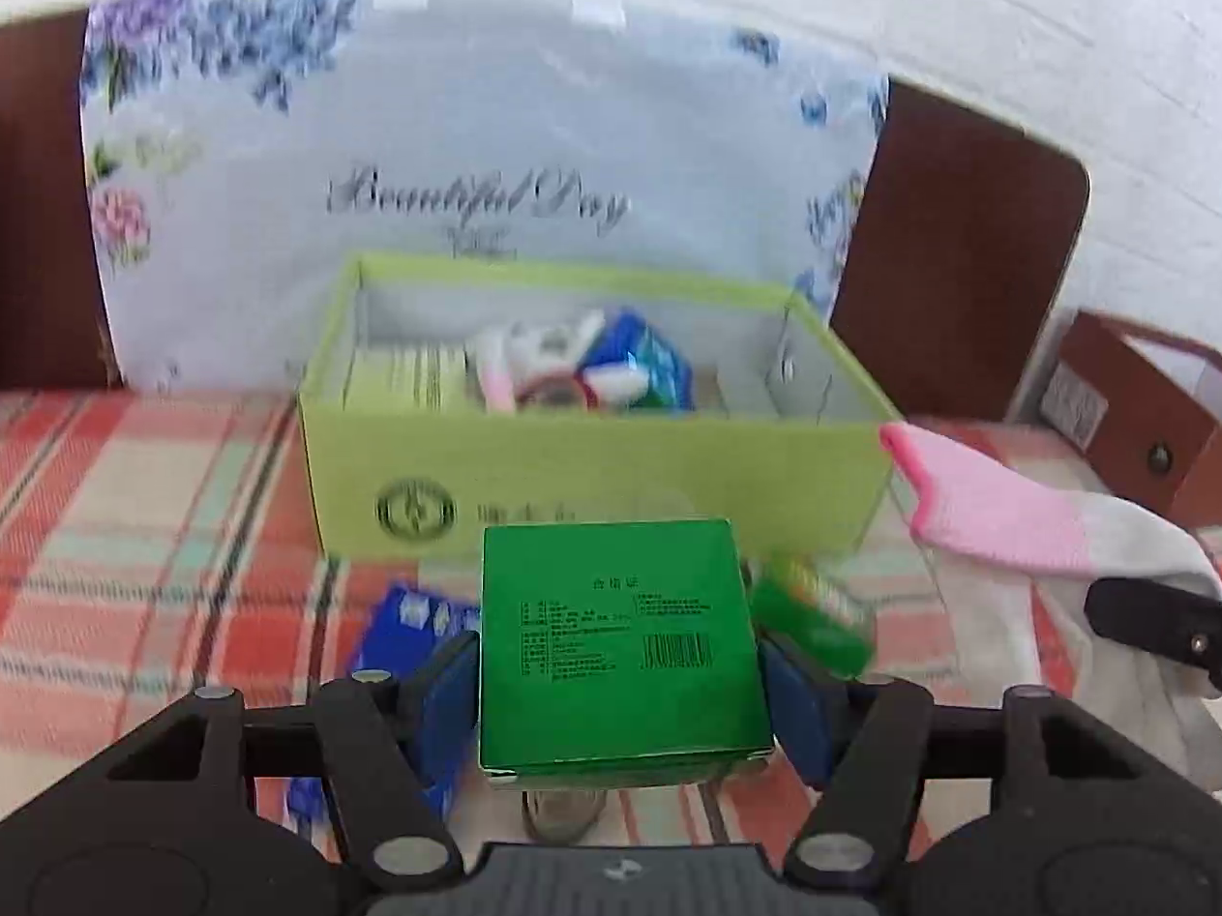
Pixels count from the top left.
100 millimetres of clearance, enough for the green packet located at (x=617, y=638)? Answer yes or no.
Yes
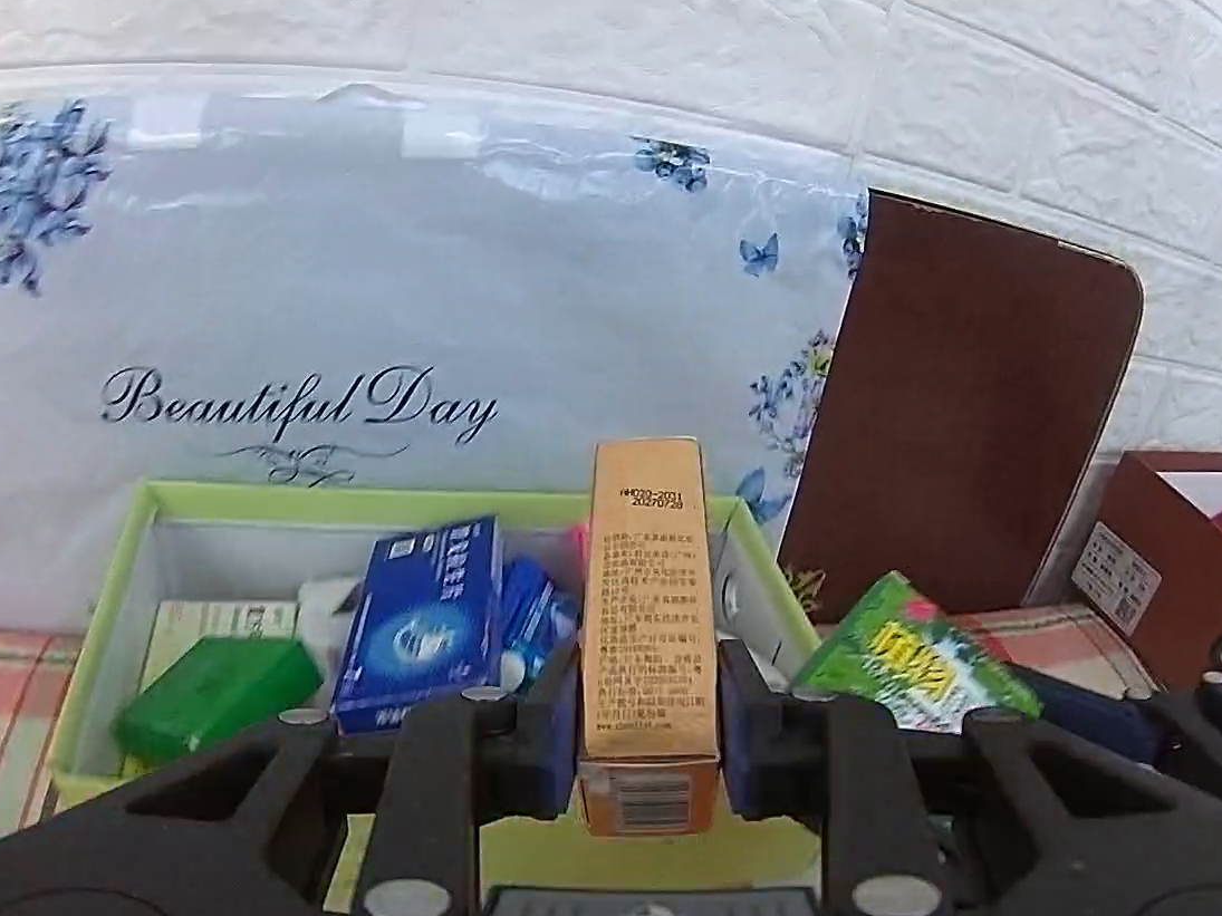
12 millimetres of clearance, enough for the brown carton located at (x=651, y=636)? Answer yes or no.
No
